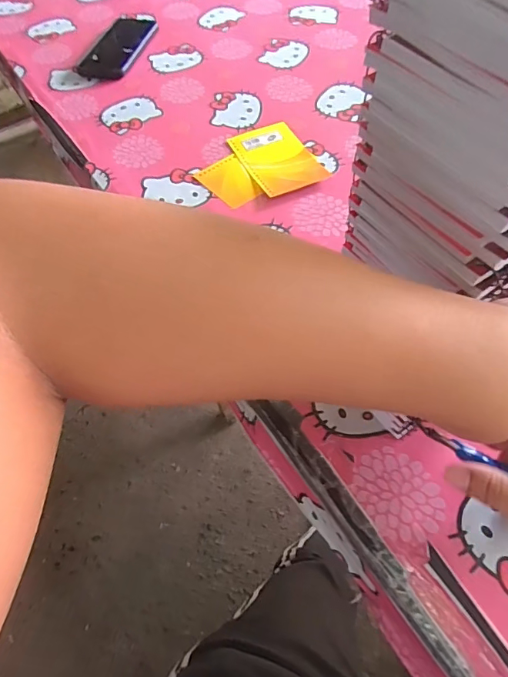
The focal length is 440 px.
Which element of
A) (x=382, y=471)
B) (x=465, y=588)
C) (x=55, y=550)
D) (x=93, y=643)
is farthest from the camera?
(x=55, y=550)

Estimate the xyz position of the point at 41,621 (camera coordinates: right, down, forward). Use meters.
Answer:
(-0.489, 0.652, 1.015)

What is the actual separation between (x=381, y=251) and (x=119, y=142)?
0.450 m

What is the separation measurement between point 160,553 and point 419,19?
1.183 metres

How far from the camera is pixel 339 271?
0.494 feet

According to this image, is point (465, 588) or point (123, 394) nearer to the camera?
point (123, 394)

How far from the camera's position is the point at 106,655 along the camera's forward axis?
0.982 m

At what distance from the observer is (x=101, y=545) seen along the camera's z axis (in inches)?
44.18

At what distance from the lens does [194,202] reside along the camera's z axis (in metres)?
0.498

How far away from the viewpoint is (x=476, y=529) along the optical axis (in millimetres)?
306

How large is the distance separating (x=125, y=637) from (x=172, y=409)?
56.5 centimetres

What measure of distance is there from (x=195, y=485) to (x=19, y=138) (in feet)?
3.728

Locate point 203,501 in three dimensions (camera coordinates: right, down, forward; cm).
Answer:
(-13.2, 42.9, 115.6)

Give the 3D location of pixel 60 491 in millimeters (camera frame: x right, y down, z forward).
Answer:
(-518, 409, 1179)

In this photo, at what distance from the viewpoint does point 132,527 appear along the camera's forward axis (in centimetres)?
113.9

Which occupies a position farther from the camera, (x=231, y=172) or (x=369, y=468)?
(x=231, y=172)

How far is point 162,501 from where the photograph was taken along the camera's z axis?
1.161 meters

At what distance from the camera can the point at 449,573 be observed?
29.1cm

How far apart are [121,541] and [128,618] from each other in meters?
0.173

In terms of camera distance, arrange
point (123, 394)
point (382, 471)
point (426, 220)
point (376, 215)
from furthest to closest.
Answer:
point (382, 471), point (376, 215), point (426, 220), point (123, 394)

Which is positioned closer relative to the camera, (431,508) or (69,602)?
(431,508)

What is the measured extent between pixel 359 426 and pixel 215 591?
0.891 meters

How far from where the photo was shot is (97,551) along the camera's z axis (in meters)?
1.112
